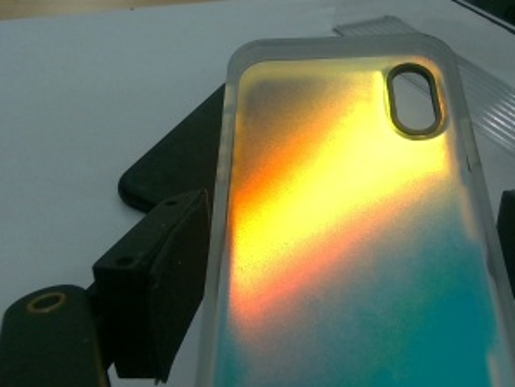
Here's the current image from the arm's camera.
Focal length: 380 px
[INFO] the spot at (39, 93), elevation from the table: 0.000 m
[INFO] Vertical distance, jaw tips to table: 0.070 m
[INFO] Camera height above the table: 0.152 m
